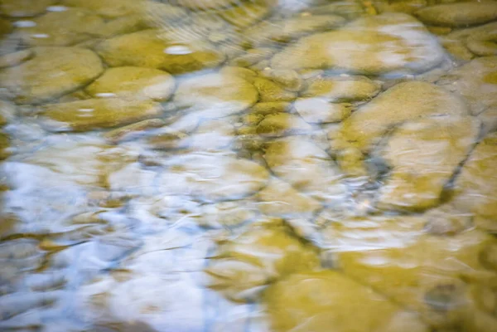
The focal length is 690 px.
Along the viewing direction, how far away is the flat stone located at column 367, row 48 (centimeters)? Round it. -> 122 cm.
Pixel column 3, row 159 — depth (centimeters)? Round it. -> 104 cm.
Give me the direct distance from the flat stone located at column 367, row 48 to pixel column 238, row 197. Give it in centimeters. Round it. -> 41 cm.
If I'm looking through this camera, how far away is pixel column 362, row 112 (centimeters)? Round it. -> 109 cm.
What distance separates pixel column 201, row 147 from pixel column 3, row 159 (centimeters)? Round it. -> 30 cm.
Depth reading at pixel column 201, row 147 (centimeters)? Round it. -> 106 cm.
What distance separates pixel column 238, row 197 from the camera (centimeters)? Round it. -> 98 cm.
